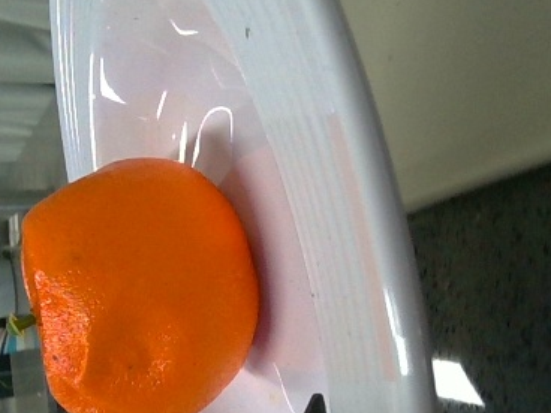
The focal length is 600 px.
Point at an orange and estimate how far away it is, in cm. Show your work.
Pixel: (139, 268)
Opposite edges: (36, 319), (253, 268)
Size in the image = sqrt((253 - 36)^2 + (319 - 268)^2) = 223 px
True size: about 5.4 cm
Depth = focal length * true size / size in the image = 600 * 5.4 / 223 = 14.5 cm
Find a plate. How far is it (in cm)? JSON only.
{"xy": [205, 56], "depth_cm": 14.8}
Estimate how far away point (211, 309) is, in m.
0.146
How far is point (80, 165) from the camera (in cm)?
23.6
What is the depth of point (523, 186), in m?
0.175
